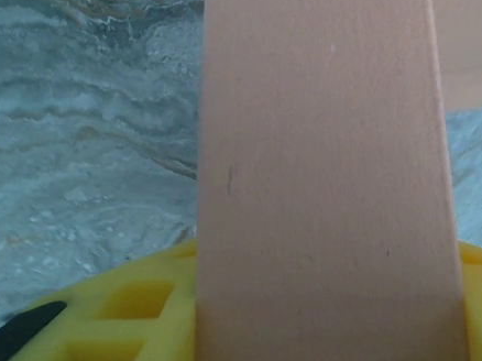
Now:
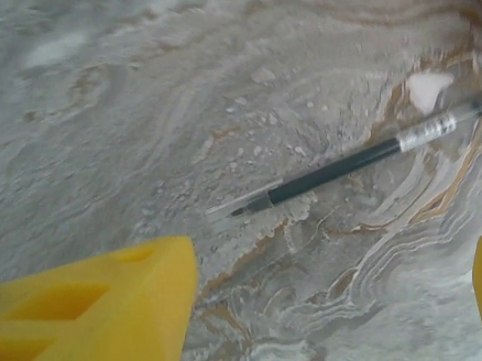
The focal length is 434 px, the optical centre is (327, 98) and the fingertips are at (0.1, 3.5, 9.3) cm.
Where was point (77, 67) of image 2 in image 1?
out of view
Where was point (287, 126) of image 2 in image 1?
[83, 244]
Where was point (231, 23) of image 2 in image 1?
[61, 142]
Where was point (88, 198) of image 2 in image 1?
out of view
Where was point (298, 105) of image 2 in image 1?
[99, 227]
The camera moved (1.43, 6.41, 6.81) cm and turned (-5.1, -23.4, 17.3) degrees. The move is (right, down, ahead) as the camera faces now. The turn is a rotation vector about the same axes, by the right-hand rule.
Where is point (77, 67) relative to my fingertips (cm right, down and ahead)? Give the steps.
In image 1: out of view, so can't triangulate
Estimated depth ≈ 20.7 cm
Right of the camera ≈ -12.1 cm
Down from the camera ≈ -1.5 cm
From the fingertips = (right, down, depth) − fingertips = (-12.1, -1.5, 20.7) − (0.1, 3.5, 9.3) = (-12.2, -5.0, 11.4) cm
Between the fingers? no
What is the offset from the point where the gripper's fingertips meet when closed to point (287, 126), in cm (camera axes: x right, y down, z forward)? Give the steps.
In image 1: (83, 244)
Lens distortion: small
Corrected for the turn = (83, 244) rotated by (5.1, 23.4, -17.3) degrees = (323, 221)
Shift in y = 221 − 126 = 95 px
Pixels from centre = 221 − 98 = 123 px
Depth = (focal length × move down − pixels from centre × move ahead) / shift = (434 × 6.41 − 123 × 6.81) / 95 = (2781.94 − 837.63) / 95 = 1944.31 / 95 = 20.5 cm
Right of the camera = (x − centre x) × depth / focal length = (287 − 327) × 20.5 / 434 = -1.9 cm
Down from the camera = (y − centre y) × depth / focal length = (126 − 98) × 20.5 / 434 = 1.3 cm
From the fingertips = (right, down, depth) − fingertips = (-1.9, 1.3, 20.5) − (0.1, 3.5, 9.3) = (-2.0, -2.2, 11.2) cm
Between the fingers? no
